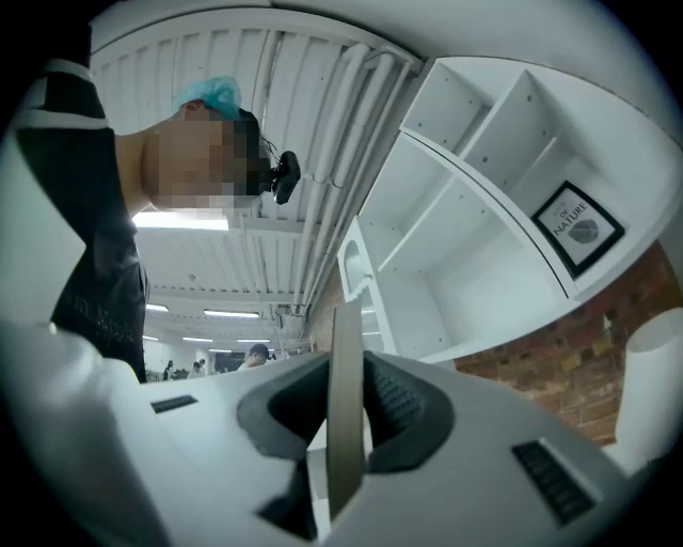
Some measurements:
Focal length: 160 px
How far from the camera would you say pixel <266, 218> is?
[1] 5.09m
[2] 3.04m
[3] 8.52m
[4] 1.81m
Answer: [4]
Q: distance between pixel <320, 259> and pixel <266, 218>?
[1] 0.85m
[2] 0.42m
[3] 1.75m
Answer: [1]
Report the depth value at pixel <283, 208>.
[1] 3.71m
[2] 1.75m
Answer: [2]
Okay, pixel <467, 167> versus pixel <276, 272>: which one's closer to the camera?
[1] pixel <467, 167>
[2] pixel <276, 272>
Answer: [1]
Work out how far pixel <209, 319> is from the camera's viewpoint.
[1] 5.25m
[2] 3.62m
Answer: [2]
Find the distance between pixel <320, 259> and the camera.
[1] 0.29m
[2] 0.55m
[3] 1.04m
[4] 1.97m
Answer: [4]
